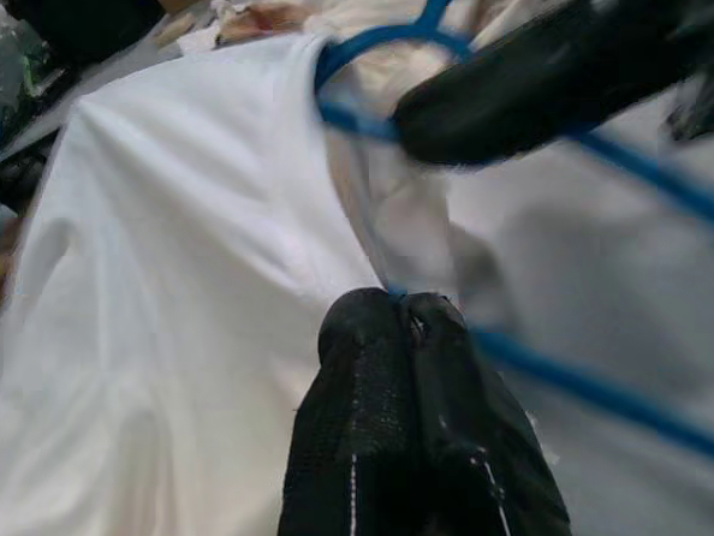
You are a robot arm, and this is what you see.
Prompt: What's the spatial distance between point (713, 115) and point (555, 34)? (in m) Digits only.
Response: 0.041

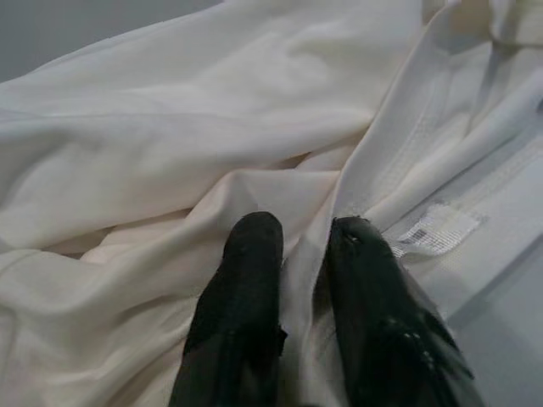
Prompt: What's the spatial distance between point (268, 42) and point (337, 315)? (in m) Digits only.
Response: 0.104

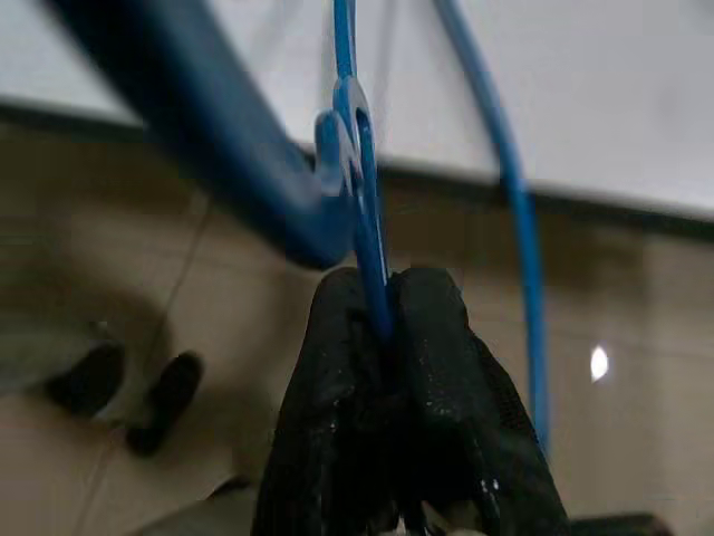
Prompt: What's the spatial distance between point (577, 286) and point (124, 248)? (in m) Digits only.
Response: 0.889

